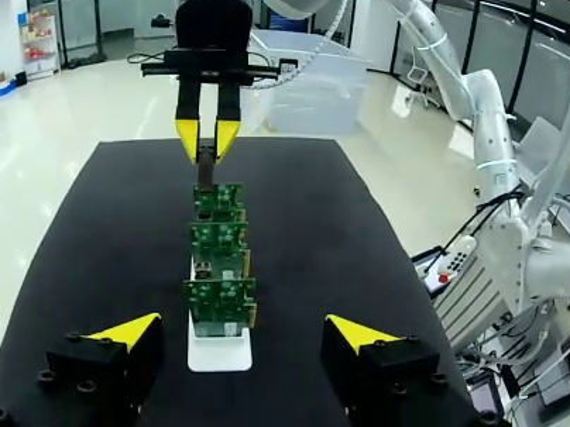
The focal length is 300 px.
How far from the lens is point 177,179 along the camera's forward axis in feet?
2.036

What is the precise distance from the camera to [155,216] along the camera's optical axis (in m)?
0.525

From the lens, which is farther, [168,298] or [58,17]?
[58,17]

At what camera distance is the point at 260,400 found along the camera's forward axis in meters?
0.306

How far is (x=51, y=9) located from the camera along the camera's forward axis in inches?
128.92

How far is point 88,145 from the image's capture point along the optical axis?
2163 millimetres

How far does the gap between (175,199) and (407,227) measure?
5.434ft

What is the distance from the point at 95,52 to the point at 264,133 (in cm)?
449.2

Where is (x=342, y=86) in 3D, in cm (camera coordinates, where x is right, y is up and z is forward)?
(51.5, 109.0, 237.9)

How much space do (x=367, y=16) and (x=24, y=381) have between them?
19.700 feet

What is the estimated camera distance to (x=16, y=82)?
3466 millimetres

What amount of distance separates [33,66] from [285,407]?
649.1 centimetres

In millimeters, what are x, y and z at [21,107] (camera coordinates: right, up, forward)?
(-3763, 1558, 2831)

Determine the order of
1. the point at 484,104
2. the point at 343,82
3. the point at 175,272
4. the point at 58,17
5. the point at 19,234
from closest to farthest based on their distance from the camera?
the point at 175,272 < the point at 484,104 < the point at 19,234 < the point at 343,82 < the point at 58,17

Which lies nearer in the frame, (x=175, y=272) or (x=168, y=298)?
(x=168, y=298)

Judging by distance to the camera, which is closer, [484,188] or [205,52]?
[205,52]

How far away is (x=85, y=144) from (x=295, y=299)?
260.0 cm

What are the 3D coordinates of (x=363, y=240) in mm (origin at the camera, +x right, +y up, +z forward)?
(149, -51, 551)

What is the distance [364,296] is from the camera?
44.9 cm

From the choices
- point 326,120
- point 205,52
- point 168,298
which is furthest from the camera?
point 326,120

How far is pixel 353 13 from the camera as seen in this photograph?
4.718 metres

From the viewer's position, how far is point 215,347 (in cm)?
34.6

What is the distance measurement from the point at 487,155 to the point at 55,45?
6283 mm
